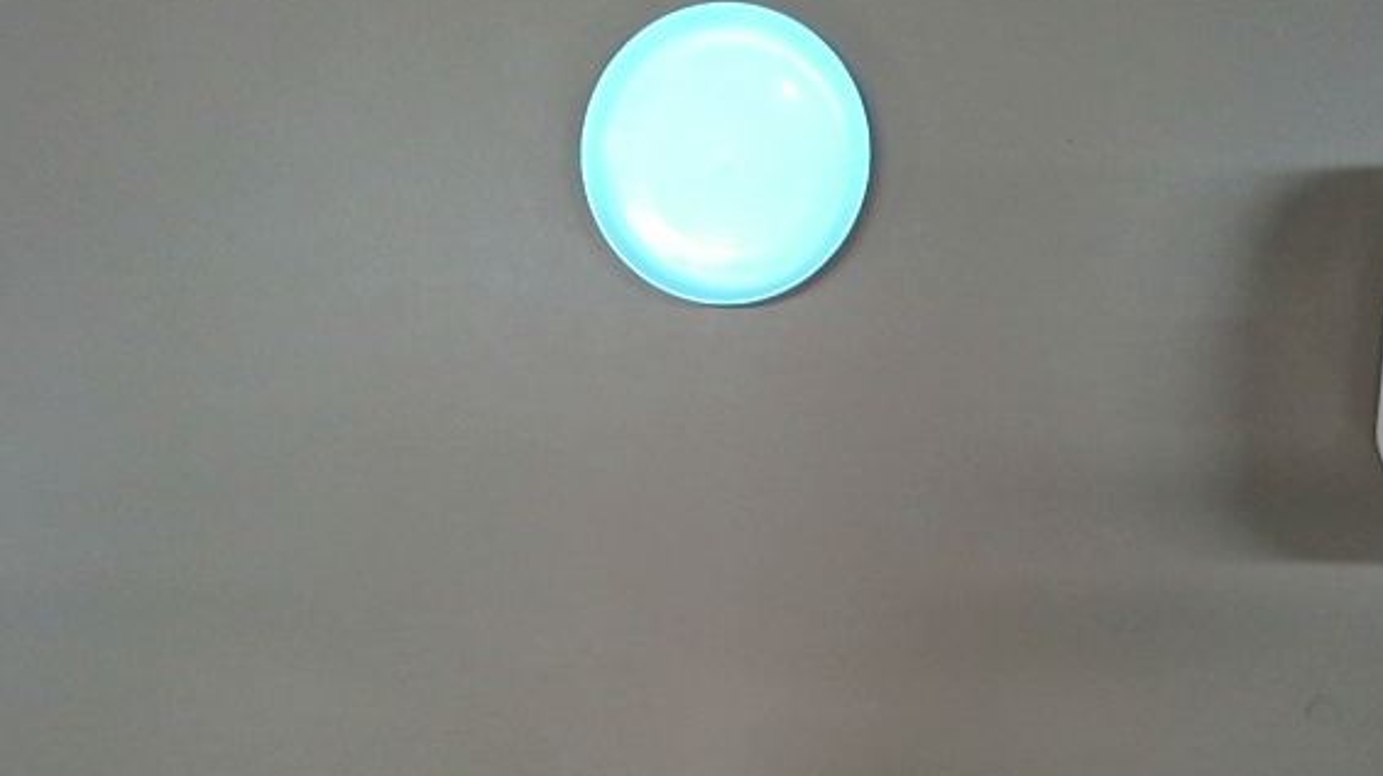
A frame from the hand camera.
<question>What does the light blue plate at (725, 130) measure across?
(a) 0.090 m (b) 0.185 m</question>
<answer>b</answer>
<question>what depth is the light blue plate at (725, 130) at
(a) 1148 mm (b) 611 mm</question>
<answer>b</answer>
